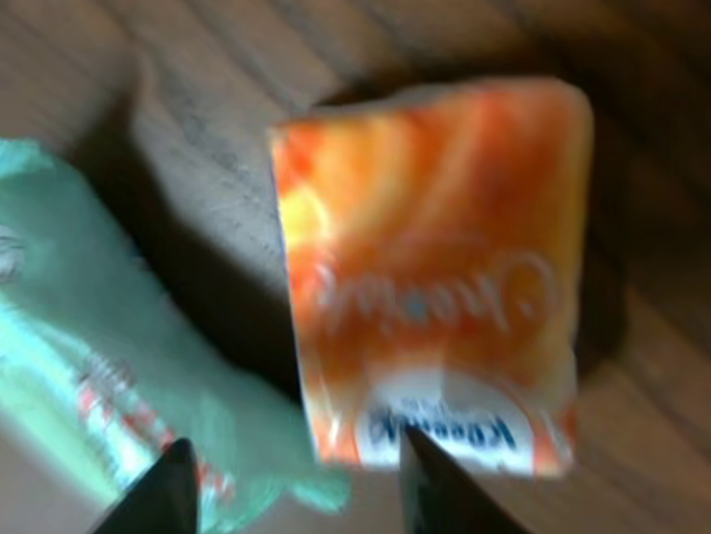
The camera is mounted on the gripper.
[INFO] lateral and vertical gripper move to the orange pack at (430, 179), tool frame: 2.3 centimetres to the right, 5.0 centimetres up
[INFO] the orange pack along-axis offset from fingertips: 1.3 centimetres
